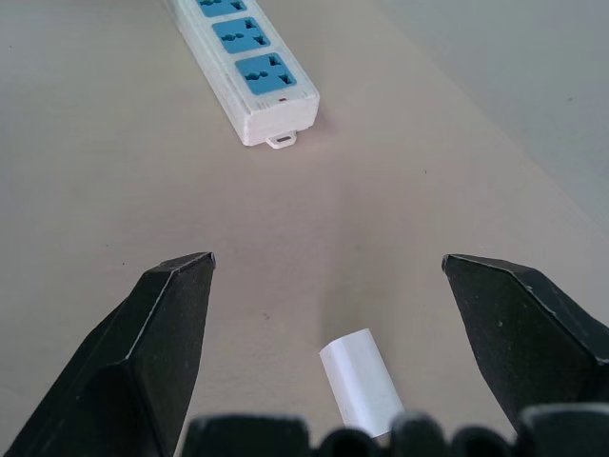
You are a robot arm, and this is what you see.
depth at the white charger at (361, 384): 17cm
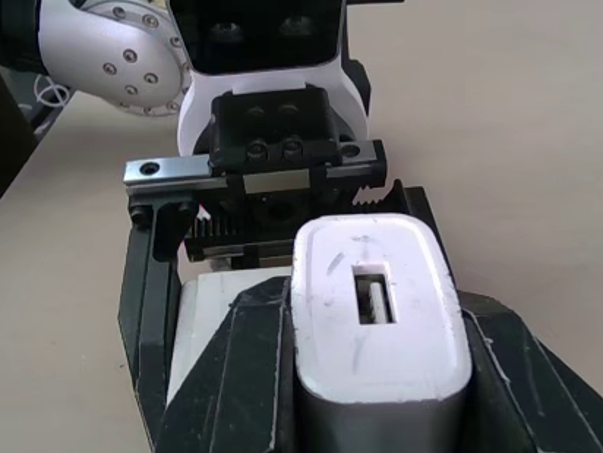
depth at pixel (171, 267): 14cm
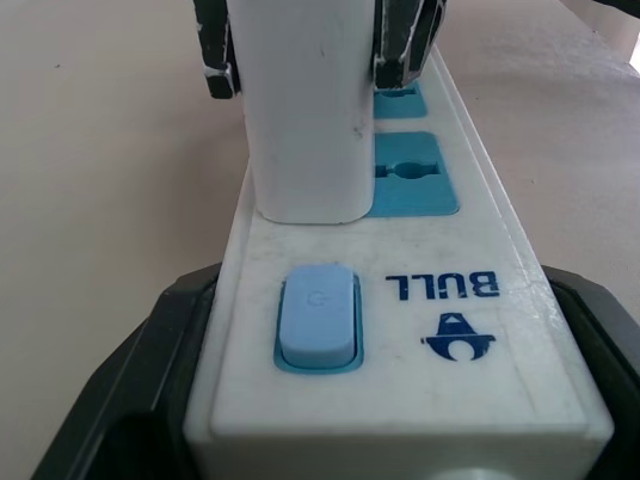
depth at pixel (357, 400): 6cm
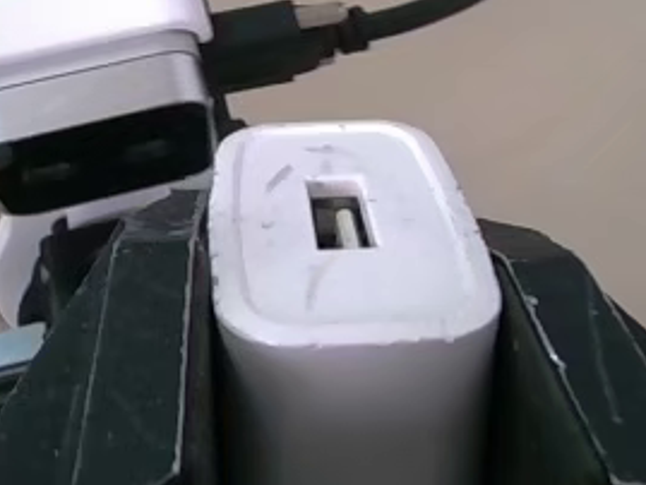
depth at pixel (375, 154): 9cm
